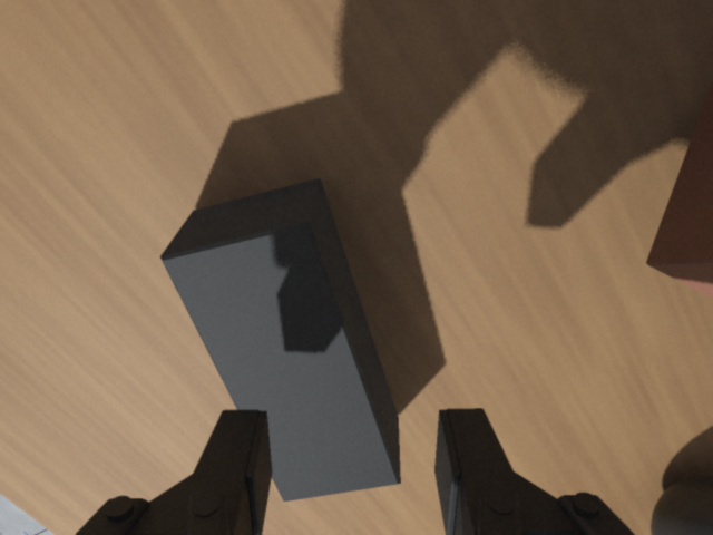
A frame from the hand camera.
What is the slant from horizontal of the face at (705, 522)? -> approximately 77°
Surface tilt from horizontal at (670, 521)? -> approximately 89°
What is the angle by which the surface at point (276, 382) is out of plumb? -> approximately 90°
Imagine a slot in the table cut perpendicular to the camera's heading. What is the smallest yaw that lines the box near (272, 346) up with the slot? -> approximately 74°
